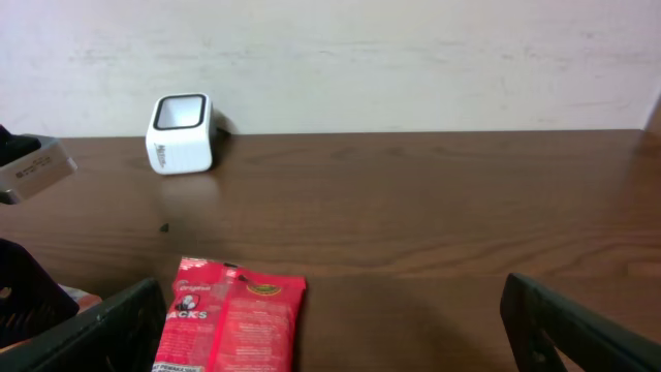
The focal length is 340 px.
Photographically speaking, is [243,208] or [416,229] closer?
[416,229]

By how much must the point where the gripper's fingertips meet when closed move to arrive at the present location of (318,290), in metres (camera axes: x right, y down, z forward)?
(-0.008, 0.062, 0.210)

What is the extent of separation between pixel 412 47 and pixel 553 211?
1.040 feet

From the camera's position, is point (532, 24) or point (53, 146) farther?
point (532, 24)

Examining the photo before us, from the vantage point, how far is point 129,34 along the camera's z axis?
1.754 ft

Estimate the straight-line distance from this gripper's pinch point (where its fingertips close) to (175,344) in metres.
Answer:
0.174

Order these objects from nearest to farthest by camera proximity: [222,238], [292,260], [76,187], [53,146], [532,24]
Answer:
1. [53,146]
2. [292,260]
3. [222,238]
4. [76,187]
5. [532,24]

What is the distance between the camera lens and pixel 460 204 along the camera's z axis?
41.4 centimetres

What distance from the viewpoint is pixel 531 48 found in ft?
1.751

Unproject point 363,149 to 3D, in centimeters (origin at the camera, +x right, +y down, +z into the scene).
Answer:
(5.9, -5.8, 55.3)

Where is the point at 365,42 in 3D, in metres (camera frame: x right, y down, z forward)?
(0.060, -0.226, 0.534)

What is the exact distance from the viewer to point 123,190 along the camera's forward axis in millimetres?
461

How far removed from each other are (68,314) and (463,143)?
54.8 centimetres

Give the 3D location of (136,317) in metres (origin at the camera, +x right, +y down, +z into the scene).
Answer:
(-0.046, 0.032, 0.081)

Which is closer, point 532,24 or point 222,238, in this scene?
point 222,238

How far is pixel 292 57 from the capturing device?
1.795 ft

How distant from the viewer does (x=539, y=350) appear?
0.271 feet

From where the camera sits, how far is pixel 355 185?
45.8 centimetres

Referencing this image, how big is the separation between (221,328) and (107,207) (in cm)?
29.7

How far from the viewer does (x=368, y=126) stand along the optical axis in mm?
606

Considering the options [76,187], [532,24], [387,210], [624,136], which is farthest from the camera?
[624,136]

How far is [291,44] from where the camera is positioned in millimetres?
538

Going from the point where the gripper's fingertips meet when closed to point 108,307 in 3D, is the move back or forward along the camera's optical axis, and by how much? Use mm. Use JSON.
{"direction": "back", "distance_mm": 21}

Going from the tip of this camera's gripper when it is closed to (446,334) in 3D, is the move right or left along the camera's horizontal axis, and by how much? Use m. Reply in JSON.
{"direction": "right", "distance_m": 0.094}

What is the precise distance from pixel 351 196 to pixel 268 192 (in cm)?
11.2

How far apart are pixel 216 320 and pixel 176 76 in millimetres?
469

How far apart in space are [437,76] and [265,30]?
0.290m
